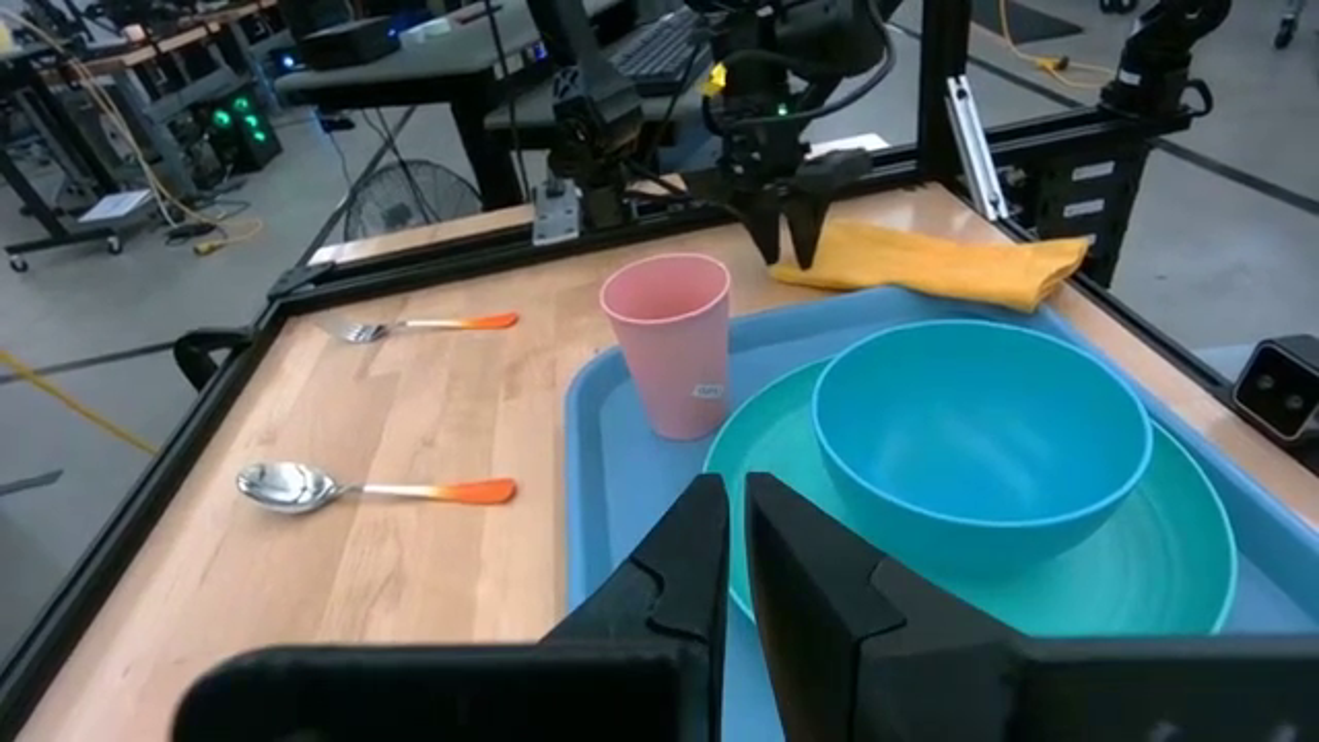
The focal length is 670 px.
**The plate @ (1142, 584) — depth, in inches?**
~12.2 in.

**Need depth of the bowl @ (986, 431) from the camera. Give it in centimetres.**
~37.2 cm.

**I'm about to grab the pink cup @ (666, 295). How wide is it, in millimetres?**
~66 mm.

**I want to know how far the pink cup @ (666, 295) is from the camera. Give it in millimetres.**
~448 mm.

